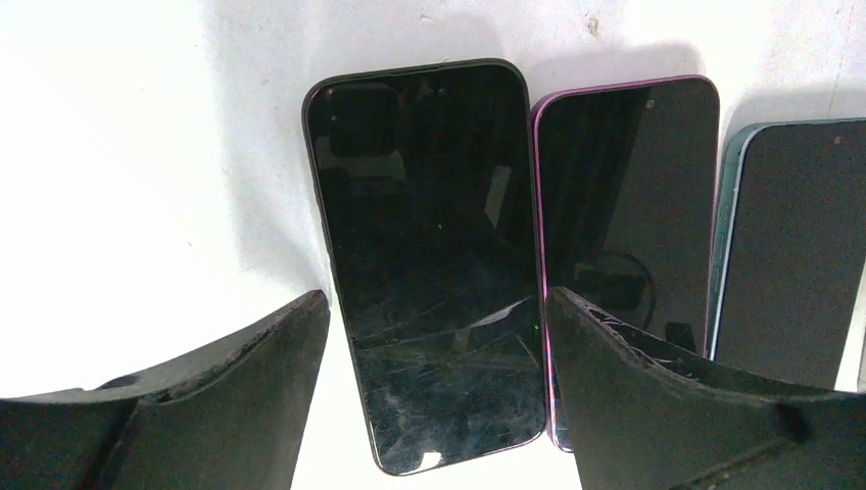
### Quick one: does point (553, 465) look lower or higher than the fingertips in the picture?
Lower.

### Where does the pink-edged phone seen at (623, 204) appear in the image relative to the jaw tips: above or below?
Above.

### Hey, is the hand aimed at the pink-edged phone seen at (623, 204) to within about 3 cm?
No.

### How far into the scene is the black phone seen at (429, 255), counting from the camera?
Roughly 15.0 cm.

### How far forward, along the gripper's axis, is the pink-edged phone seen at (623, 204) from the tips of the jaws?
Roughly 3.1 cm.

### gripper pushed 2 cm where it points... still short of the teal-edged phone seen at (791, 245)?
Yes.

